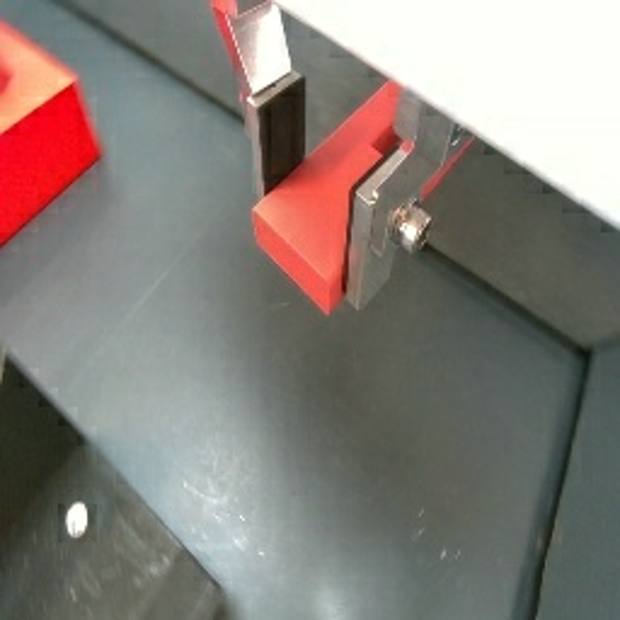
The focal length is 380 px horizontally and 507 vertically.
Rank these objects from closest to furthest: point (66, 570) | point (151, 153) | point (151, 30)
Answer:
point (66, 570) < point (151, 153) < point (151, 30)

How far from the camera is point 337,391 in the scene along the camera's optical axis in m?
0.225

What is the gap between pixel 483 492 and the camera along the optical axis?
20.4cm

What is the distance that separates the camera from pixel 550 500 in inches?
8.01

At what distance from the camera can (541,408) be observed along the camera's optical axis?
22.6 centimetres

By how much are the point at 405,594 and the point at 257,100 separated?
17.8 centimetres

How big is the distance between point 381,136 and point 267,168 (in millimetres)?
51

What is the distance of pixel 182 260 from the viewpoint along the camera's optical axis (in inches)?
10.22

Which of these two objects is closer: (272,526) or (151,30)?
(272,526)

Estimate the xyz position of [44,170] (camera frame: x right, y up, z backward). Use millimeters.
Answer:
(-183, 74, -265)

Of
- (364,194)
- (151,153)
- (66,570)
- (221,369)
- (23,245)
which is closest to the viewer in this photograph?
(364,194)

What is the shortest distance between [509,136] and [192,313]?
20.9cm

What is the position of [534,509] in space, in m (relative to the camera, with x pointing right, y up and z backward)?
(0.124, -0.080, -0.201)

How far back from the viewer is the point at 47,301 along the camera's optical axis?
0.241m

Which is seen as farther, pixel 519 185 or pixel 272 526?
pixel 519 185

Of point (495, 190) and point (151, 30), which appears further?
point (151, 30)

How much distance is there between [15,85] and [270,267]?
0.194 meters

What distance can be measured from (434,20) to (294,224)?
0.077m

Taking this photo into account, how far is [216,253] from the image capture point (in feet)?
0.865

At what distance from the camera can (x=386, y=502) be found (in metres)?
0.199

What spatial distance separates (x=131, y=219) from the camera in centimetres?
27.4

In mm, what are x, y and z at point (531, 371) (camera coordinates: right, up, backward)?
(144, -29, -235)
